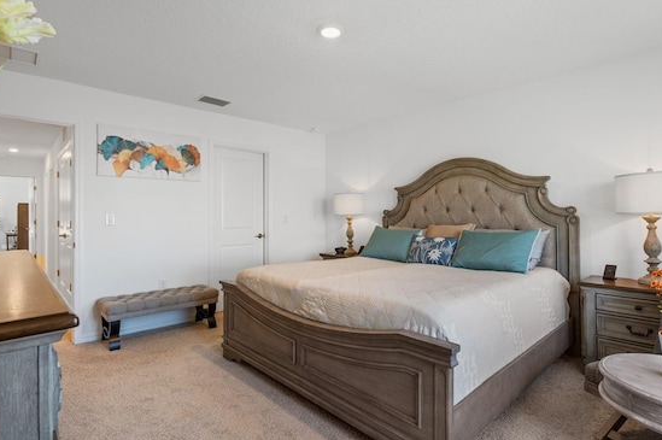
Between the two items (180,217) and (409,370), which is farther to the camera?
(180,217)

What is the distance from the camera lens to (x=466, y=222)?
368cm

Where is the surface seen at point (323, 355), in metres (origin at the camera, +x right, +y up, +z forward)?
(-0.04, -0.77, 2.11)

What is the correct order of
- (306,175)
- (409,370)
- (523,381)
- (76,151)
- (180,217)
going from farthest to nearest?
(306,175), (180,217), (76,151), (523,381), (409,370)

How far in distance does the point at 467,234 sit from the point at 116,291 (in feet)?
11.1

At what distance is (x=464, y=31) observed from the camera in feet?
8.07

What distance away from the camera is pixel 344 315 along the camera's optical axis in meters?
2.01

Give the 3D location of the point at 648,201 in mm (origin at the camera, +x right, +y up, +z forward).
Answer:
(2113, 122, 2463)

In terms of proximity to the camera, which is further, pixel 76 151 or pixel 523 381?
pixel 76 151

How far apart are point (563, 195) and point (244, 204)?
136 inches

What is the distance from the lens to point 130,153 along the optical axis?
3.72 meters

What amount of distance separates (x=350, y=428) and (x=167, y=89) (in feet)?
10.8

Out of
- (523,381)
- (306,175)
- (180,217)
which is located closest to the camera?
(523,381)

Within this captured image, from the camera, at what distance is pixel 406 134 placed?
436 centimetres

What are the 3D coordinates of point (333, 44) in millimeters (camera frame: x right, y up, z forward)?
(17, 1255, 2610)

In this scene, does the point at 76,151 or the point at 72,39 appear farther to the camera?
the point at 76,151

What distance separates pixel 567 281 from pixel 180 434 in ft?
9.95

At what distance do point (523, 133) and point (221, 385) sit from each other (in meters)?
3.32

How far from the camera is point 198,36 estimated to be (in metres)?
2.52

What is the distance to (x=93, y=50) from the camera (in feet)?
8.87

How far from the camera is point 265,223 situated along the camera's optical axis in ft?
16.0

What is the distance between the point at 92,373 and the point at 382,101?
3562 millimetres

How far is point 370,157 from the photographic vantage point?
15.7 feet
